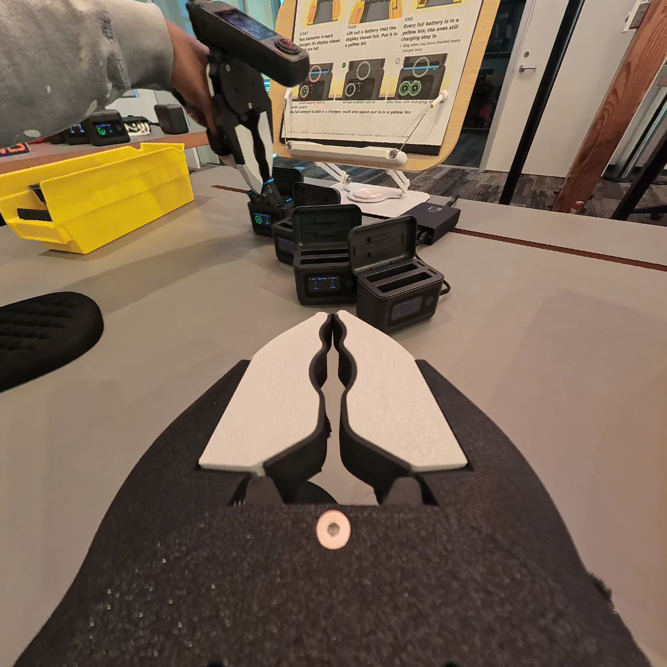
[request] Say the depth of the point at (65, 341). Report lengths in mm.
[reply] Around 259 millimetres
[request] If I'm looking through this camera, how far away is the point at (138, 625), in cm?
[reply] Around 4.0 centimetres
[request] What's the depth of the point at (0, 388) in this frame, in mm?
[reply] Around 235 millimetres
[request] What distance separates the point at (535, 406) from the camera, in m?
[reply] Around 0.212 metres
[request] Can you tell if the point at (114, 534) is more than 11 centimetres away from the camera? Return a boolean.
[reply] False
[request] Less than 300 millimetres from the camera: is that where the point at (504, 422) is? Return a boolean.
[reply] True
